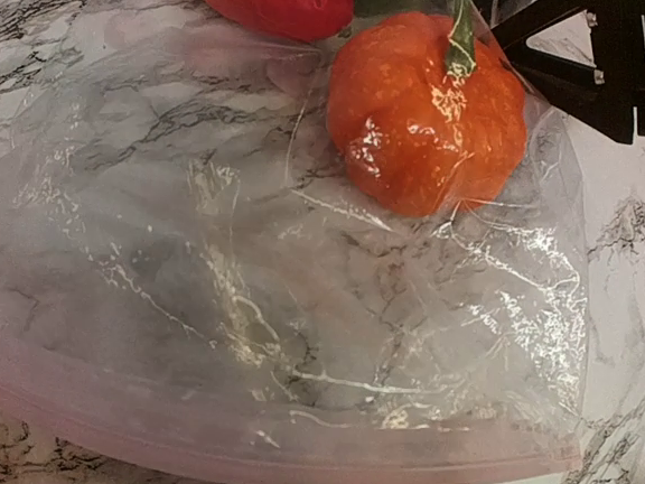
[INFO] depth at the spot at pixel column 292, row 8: 13 centimeters
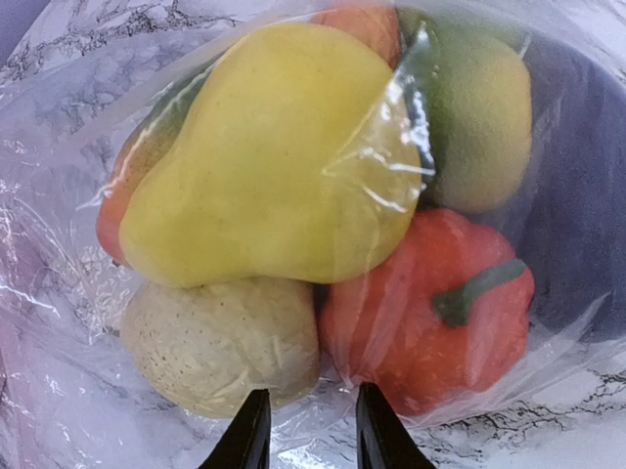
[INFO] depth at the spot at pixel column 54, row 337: 18 centimeters
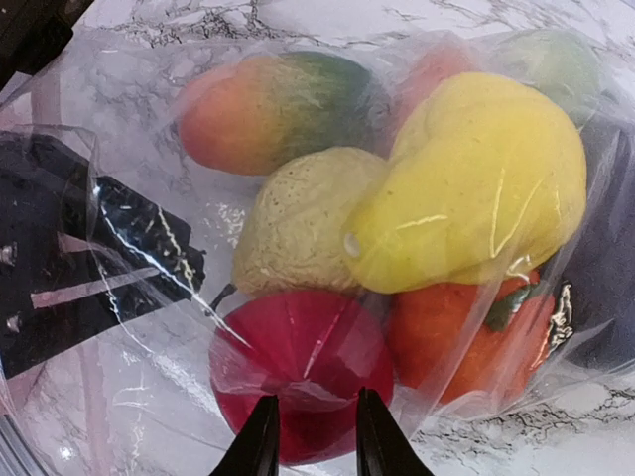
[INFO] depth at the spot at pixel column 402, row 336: 12 centimeters
